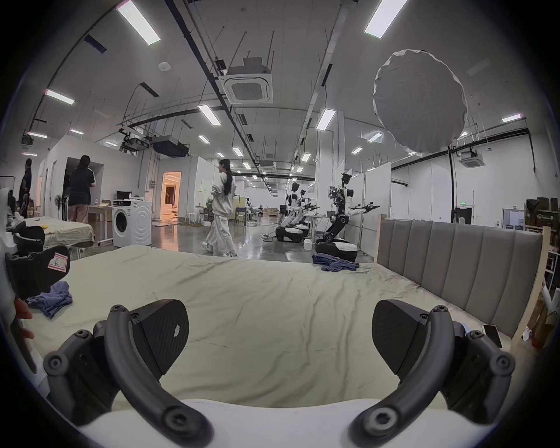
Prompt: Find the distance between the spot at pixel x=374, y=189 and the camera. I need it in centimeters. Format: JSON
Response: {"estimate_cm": 291.1}

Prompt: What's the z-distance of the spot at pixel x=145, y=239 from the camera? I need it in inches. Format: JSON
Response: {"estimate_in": 95.3}

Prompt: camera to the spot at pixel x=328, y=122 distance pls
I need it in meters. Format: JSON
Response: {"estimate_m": 4.188}

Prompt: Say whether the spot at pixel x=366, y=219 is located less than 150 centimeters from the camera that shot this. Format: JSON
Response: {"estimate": false}

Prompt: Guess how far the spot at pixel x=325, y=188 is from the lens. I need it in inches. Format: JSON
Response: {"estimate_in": 248.2}

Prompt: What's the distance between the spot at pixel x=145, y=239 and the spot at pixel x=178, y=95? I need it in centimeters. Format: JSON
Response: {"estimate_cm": 597.0}

